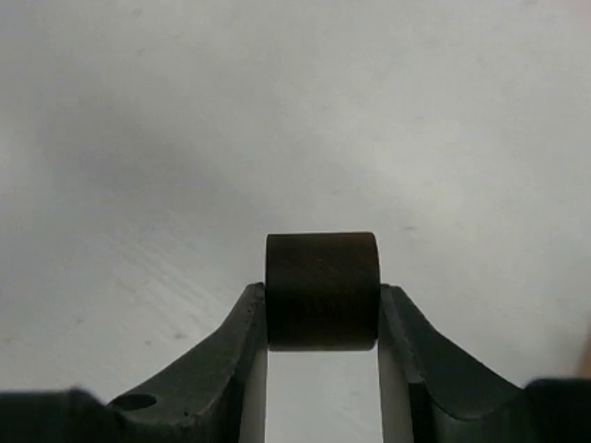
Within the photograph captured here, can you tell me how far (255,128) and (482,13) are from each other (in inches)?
5.13

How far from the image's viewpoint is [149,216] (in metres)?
0.278

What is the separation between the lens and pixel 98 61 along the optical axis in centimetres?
26.6

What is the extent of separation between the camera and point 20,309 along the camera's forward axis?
0.282 meters

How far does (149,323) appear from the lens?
0.940 feet

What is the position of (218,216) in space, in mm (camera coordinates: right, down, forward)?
(-39, -2, 280)

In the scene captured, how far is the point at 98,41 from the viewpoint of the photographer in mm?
265

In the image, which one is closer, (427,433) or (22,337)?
(427,433)

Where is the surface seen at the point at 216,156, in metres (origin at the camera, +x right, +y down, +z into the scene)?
(-0.039, -0.032, 0.276)

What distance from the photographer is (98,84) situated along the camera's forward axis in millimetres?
268

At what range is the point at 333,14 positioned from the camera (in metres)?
0.269

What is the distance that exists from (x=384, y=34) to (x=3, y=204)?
0.669 feet

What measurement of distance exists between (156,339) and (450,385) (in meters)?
0.233

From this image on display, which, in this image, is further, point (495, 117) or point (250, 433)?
point (495, 117)

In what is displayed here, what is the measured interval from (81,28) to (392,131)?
6.21 inches

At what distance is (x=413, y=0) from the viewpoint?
27.0 centimetres

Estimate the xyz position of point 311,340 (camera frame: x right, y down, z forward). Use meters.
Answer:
(0.004, 0.031, 0.144)

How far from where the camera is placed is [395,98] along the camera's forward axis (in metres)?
0.277

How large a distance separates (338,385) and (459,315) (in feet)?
0.251

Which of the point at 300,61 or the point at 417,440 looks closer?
the point at 417,440

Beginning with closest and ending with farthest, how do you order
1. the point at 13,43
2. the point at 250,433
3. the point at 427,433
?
the point at 427,433 → the point at 250,433 → the point at 13,43

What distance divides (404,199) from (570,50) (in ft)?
0.389

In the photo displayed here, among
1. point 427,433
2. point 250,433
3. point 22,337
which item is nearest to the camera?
point 427,433
